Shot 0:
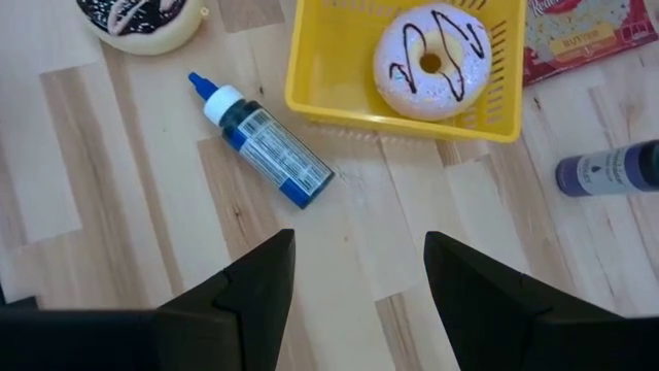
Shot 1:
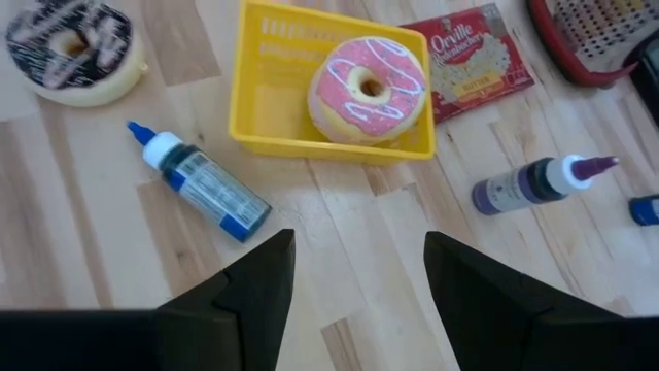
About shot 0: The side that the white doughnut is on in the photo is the right.
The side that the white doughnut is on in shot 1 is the left.
